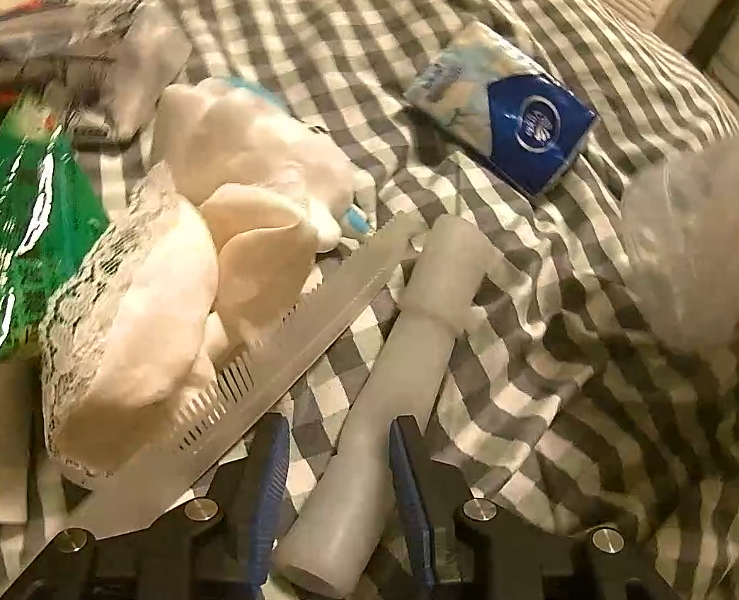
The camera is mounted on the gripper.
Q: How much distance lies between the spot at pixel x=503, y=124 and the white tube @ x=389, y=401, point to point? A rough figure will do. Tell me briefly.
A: The distance from the spot at pixel x=503, y=124 to the white tube @ x=389, y=401 is 12 centimetres.
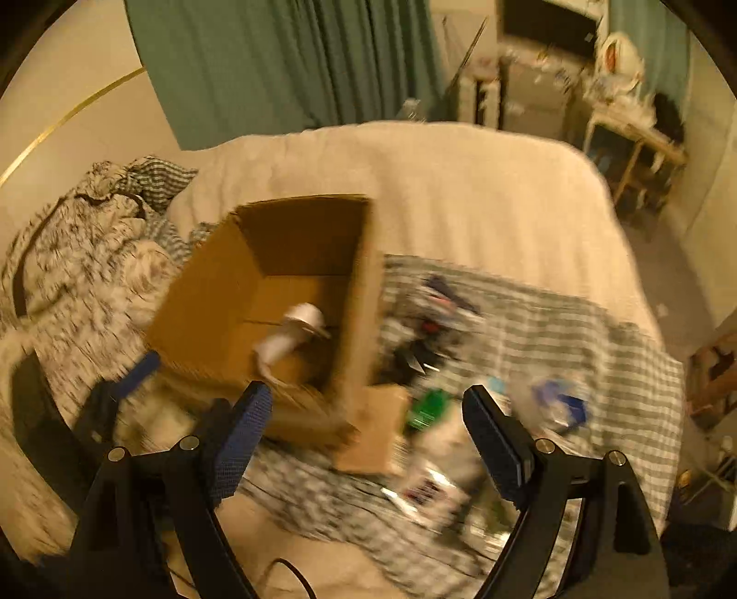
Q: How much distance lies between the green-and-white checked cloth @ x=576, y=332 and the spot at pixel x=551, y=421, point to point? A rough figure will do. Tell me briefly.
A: The distance from the green-and-white checked cloth @ x=576, y=332 to the spot at pixel x=551, y=421 is 14 centimetres.
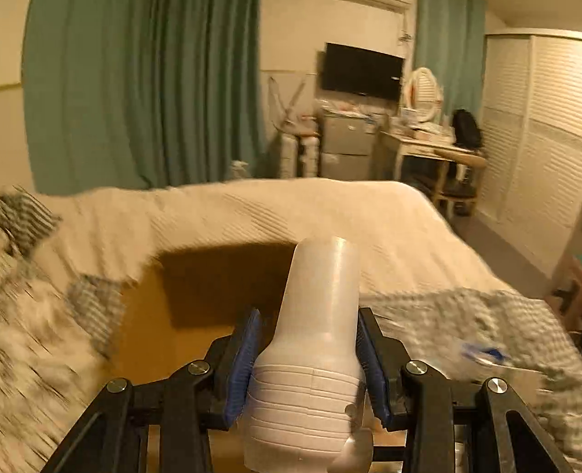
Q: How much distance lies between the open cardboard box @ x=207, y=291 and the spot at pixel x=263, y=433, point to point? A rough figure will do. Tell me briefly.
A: The distance from the open cardboard box @ x=207, y=291 to the spot at pixel x=263, y=433 is 34 centimetres.
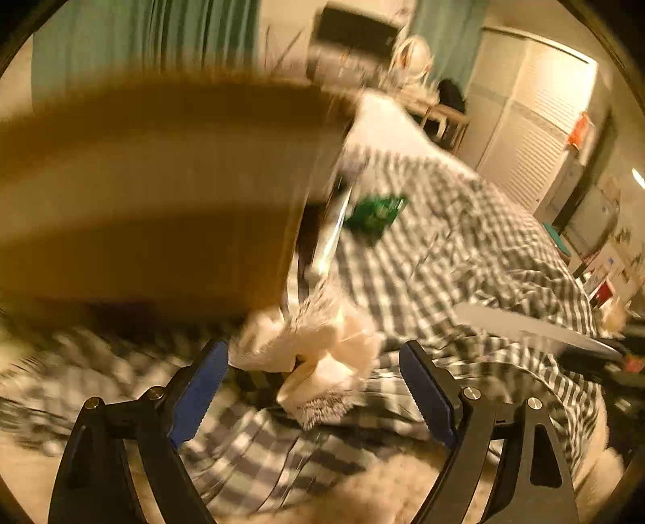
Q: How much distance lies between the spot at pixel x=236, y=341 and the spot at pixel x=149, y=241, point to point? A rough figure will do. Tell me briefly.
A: The distance from the spot at pixel x=236, y=341 to the spot at pixel x=149, y=241 is 8 centimetres.
